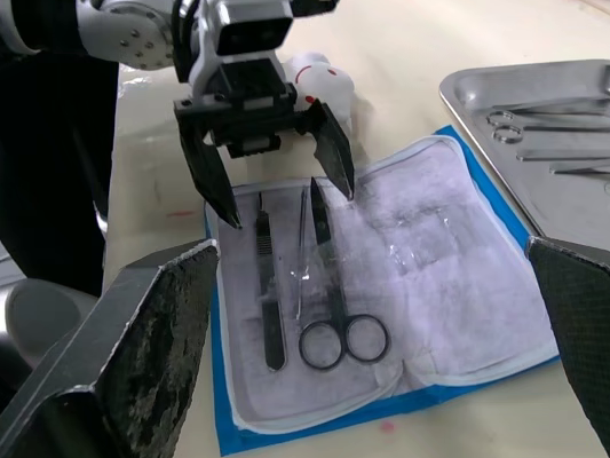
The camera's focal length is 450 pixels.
* **the spot at pixel (361,195) vs the spot at pixel (575,133) closest:** spot at pixel (361,195)
* **lens-to-spot at pixel (164,347) distance (centimeters):** 7.1
* **range to the spot at pixel (474,210) (centimeters):** 26.6
* **the spot at pixel (294,389) camera range (centimeters):** 20.5
* **camera distance difference the spot at pixel (236,307) vs the spot at pixel (158,376) (centimeters):** 16.8
